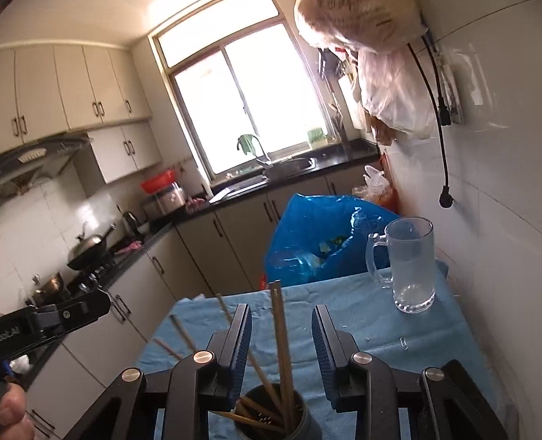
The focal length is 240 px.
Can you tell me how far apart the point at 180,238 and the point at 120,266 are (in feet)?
1.94

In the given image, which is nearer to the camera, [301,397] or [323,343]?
[323,343]

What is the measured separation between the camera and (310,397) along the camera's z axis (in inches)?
10.92

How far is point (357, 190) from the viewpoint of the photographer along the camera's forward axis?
117.8 centimetres

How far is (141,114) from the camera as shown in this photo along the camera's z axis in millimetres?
1778

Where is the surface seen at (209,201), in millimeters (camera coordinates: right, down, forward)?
(-448, -136, 1728)

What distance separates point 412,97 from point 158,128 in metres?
2.11

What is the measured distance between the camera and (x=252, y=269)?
5.551 feet

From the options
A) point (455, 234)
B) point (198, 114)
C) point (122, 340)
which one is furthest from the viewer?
point (198, 114)

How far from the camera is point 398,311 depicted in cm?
36.4

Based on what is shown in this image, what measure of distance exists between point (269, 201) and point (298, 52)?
1.23m

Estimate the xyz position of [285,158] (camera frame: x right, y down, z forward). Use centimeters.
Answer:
(11.5, -51.6, 197.5)

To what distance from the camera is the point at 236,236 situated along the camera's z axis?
160.5 centimetres

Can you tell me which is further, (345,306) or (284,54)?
(284,54)

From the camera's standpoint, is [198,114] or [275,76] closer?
[275,76]

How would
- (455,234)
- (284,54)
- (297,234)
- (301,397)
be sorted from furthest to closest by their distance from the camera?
(284,54)
(297,234)
(455,234)
(301,397)

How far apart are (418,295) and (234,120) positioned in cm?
196.8

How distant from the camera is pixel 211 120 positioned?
1.99 meters

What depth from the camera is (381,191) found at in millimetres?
1062

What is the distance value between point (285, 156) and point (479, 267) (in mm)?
1759

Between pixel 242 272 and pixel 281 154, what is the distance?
1000mm

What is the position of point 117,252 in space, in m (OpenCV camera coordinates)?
(-1.069, 0.193, 1.434)

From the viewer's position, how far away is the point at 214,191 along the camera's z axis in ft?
6.65
